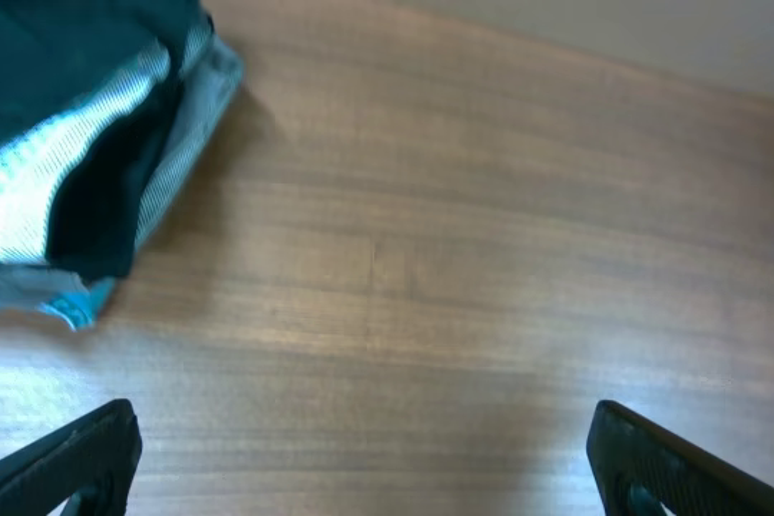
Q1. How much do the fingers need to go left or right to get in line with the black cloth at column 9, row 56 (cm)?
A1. left by 20.2 centimeters

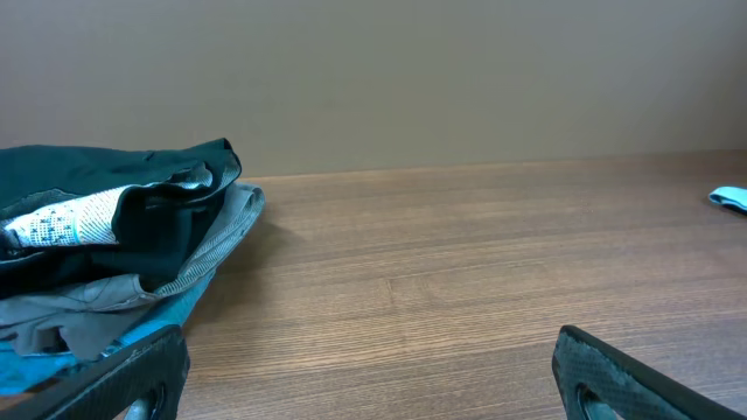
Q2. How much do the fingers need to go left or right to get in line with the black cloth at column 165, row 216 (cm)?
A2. left by 15.0 centimeters

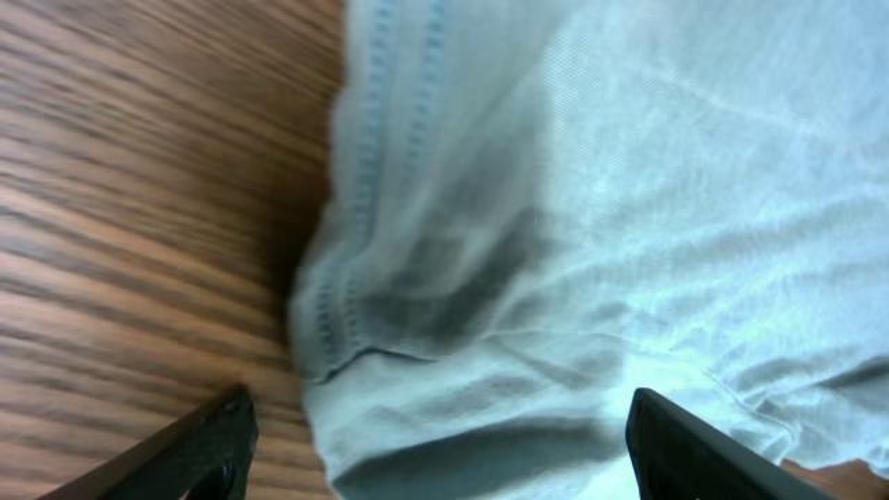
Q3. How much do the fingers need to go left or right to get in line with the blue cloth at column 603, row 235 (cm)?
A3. right by 4.2 centimeters

